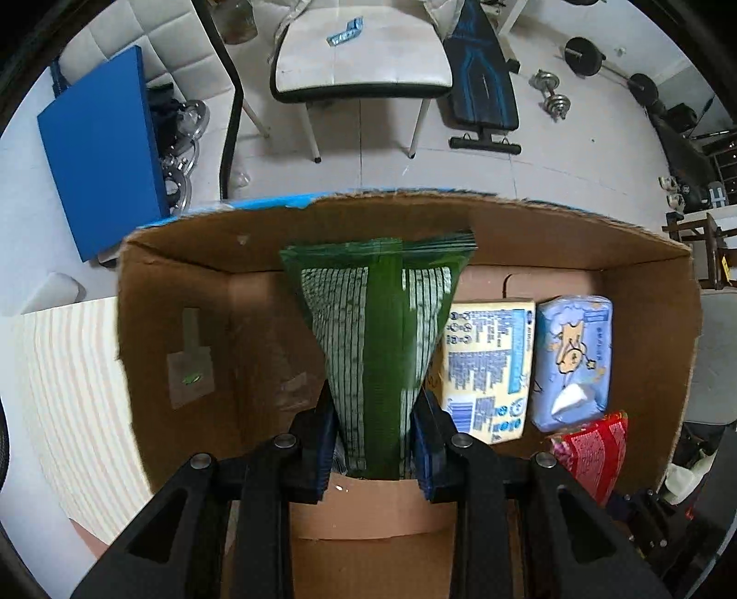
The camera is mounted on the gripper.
If I drew a straight line from the red bag located at <593, 450> to the yellow tissue pack located at <485, 363>, how long would it be? Roughly is fine. Write numbers in words.
four inches

If I drew a straight line from the green snack bag located at <377, 340> to the blue tissue pack located at <574, 358>, how long would it be? Roughly is fine. Write numbers in words.
six inches

If I drew a straight line from the spot at <383, 320> to the open cardboard box located at <183, 323>, how long would it be? Roughly is fine. Write numbers in words.
four inches

If I drew a straight line from the spot at <484, 363> to the spot at <513, 396>, how long would it be? Roughly is fine. Write numbers in words.
one inch

If I drew a straight line from the spot at <472, 398> to the spot at <308, 89>, how long would it be? Roughly is fine. Write numbers in words.
twenty-four inches

If I drew a straight line from the spot at <515, 414> to the spot at <184, 314>, how long would it be? Roughly is fine. Write numbers in words.
seven inches

